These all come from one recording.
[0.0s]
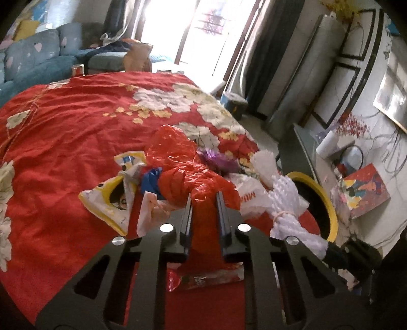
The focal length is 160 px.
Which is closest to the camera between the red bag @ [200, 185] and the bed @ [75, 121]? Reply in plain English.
Comparing the red bag @ [200, 185] and the bed @ [75, 121], the smaller distance from the camera belongs to the red bag.
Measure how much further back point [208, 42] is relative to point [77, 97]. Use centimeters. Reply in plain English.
The extra depth of point [208, 42] over point [77, 97] is 148.9 centimeters.
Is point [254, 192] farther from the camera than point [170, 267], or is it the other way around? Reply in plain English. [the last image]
Given point [254, 192] and point [170, 267], the farther one from the lens is point [254, 192].
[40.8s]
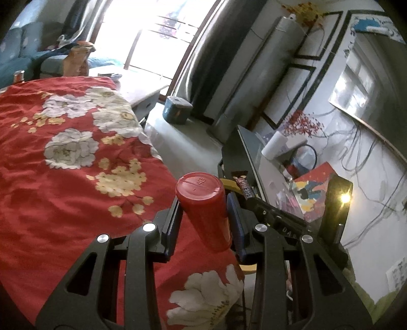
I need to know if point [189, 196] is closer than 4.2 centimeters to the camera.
no
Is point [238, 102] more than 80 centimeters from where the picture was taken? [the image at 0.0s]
yes
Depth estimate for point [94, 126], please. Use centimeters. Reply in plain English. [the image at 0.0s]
Relative to the camera, point [94, 126] sits at a depth of 23.5 centimeters.
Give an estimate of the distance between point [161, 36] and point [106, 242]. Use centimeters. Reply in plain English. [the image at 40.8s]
The 3D distance between point [161, 36] and point [106, 242] comes to 244.5 centimeters.
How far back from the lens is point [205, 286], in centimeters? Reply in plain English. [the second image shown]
The photo places point [205, 286] at a depth of 14.8 centimeters.
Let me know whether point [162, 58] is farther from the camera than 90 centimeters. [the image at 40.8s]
yes
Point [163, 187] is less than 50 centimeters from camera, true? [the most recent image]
yes
